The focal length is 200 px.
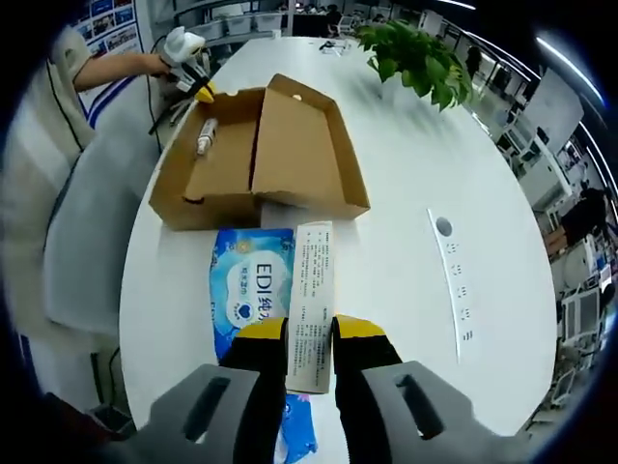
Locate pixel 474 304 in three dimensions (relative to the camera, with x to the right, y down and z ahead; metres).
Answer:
(0.302, 0.138, 0.262)

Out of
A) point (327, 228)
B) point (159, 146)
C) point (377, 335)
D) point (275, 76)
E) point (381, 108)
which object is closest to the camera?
point (377, 335)

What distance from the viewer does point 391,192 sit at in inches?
13.91

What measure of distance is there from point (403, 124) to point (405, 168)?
0.646 feet

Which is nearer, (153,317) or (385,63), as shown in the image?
(153,317)

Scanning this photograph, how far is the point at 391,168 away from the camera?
1.256 ft

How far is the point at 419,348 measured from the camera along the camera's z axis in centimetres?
23.1

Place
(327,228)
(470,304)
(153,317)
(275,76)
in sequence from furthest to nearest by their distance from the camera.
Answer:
(275,76) → (470,304) → (153,317) → (327,228)

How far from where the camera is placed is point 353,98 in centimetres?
51.7

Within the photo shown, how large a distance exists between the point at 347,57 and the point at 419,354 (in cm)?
120.9

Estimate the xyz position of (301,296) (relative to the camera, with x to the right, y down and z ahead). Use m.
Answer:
(-0.005, 0.043, 0.123)

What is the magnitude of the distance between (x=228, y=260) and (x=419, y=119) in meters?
0.648

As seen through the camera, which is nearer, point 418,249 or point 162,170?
point 162,170

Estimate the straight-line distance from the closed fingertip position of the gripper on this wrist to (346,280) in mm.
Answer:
153

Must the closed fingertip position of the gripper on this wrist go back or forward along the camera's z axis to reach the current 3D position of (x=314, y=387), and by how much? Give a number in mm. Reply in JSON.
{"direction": "back", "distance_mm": 37}

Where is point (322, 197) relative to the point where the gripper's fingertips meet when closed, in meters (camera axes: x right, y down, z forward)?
(0.003, -0.090, 0.100)

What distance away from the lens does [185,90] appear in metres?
0.296

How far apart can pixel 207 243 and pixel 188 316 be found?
116 mm

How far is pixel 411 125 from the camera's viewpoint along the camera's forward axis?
0.481 m

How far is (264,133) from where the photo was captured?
27.7 centimetres

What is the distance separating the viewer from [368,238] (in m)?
0.307

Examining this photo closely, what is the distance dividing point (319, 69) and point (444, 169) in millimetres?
614

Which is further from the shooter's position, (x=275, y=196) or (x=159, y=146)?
(x=159, y=146)

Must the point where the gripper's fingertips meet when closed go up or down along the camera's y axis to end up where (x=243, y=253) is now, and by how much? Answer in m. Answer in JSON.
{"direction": "up", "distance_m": 0.024}

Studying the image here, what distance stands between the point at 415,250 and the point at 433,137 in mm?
385

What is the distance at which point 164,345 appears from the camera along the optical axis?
0.670 feet

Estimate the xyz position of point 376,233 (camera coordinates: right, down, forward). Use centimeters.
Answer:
(10.6, 0.8, 31.2)
